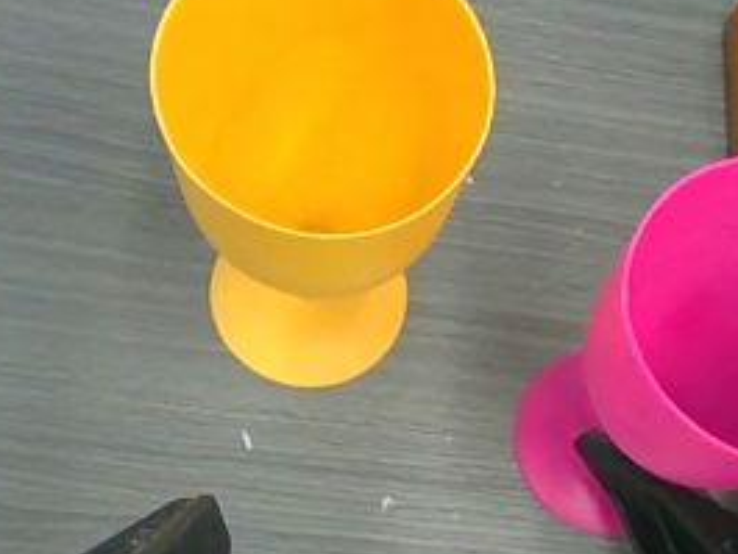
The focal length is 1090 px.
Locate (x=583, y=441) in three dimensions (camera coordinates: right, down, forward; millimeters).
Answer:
(76, 58, 379)

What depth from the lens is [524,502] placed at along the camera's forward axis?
40.7 centimetres

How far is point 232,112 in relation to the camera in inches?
13.15

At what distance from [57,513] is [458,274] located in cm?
17.4

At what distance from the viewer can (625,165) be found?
45.8 centimetres

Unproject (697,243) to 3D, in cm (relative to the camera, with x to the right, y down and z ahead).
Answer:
(9.5, -1.0, 31.0)

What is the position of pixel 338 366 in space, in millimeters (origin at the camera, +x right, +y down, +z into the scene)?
(-11, 34, 419)

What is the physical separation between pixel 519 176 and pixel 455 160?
6.42 inches

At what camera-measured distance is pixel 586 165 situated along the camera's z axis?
0.457 m

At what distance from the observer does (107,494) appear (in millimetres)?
399

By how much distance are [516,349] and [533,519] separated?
0.221 feet

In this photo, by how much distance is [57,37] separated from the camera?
1.506 ft

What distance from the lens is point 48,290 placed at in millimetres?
423

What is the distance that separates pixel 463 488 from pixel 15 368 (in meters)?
0.170

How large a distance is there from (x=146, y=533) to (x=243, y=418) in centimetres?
28.2

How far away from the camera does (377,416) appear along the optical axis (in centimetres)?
41.5

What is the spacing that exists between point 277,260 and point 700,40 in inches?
11.00

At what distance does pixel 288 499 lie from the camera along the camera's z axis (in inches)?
15.83
